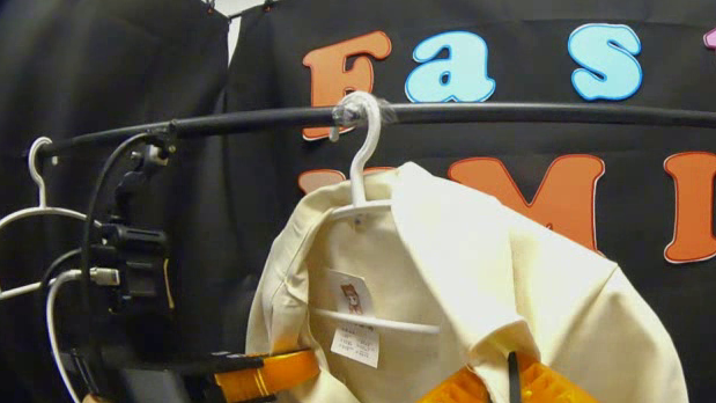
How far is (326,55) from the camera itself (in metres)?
1.126

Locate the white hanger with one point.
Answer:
(361, 153)

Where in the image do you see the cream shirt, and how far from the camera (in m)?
(462, 305), 0.144 m

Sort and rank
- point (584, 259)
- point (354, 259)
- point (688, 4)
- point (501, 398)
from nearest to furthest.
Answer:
point (501, 398)
point (584, 259)
point (354, 259)
point (688, 4)

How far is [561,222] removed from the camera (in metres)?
0.779

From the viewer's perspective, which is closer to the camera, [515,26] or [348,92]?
[515,26]

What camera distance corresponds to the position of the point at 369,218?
0.292 m

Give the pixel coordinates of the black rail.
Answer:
(565,115)

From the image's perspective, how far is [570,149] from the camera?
0.778 m

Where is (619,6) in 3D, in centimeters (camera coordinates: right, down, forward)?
(68.3, -65.0, 71.5)

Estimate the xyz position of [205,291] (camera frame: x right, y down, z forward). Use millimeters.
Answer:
(-483, 293, 1020)

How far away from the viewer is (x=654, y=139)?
0.679 meters

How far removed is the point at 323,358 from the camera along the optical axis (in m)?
0.310

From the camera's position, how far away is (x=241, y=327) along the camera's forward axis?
40.93 inches

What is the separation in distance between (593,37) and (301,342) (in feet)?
3.360

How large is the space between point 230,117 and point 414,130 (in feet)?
2.325

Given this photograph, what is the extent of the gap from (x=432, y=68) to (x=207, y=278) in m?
0.951

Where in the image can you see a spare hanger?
(16, 244)

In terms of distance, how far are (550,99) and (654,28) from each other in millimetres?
417

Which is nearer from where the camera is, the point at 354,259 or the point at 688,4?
the point at 354,259

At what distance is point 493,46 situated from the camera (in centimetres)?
88.7
